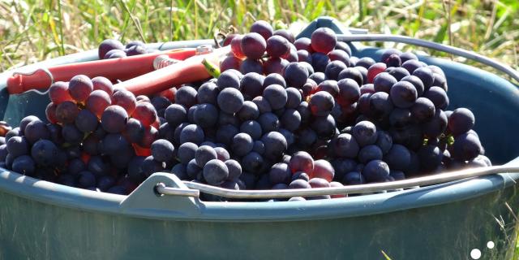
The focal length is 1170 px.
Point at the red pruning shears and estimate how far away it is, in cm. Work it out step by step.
Pixel: (93, 71)
Edges: (7, 84), (195, 51)
Apparent size = sqrt((195 - 7)^2 + (84 - 51)^2) = 191 px
Real size: about 11.5 cm
Depth = focal length * real size / apparent size = 1170 * 11.5 / 191 = 70.4 cm
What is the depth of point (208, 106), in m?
0.626
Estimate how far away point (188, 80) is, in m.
0.688
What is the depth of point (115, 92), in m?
0.639
